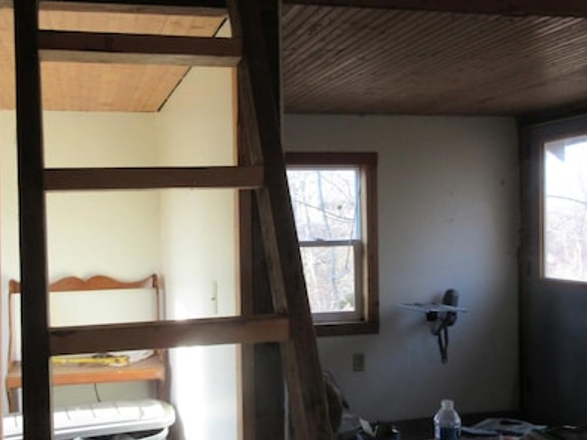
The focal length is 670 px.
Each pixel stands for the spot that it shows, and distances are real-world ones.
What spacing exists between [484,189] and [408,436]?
1.81m

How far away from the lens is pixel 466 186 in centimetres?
485

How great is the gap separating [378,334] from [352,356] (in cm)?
23

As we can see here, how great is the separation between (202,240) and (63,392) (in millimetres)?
2161

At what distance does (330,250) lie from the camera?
15.1 feet

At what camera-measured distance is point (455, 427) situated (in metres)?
2.24

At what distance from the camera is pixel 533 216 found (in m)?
4.80

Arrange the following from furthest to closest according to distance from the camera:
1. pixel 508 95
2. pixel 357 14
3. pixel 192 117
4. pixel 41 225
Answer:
pixel 508 95
pixel 192 117
pixel 357 14
pixel 41 225

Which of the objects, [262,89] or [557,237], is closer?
[262,89]

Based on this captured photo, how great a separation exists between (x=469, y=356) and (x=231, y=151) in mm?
3168

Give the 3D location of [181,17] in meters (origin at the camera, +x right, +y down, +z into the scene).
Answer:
(-0.36, -0.65, 2.19)

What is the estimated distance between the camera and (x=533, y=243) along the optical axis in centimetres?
482

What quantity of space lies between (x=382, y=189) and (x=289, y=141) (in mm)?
720

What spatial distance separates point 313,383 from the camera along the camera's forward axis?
3.74 ft

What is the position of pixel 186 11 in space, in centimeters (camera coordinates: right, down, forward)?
(-30, -59, 192)

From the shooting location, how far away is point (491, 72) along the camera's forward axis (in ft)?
11.1

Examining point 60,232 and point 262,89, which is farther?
point 60,232

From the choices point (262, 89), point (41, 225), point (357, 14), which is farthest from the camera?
point (357, 14)

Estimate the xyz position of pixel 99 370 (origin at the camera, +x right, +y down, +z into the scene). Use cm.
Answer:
(-116, 90, 395)

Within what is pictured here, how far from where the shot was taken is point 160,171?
4.18 feet

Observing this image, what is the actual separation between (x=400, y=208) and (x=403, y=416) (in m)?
1.43

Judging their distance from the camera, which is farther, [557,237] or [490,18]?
[557,237]

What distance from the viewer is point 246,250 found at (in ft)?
6.49
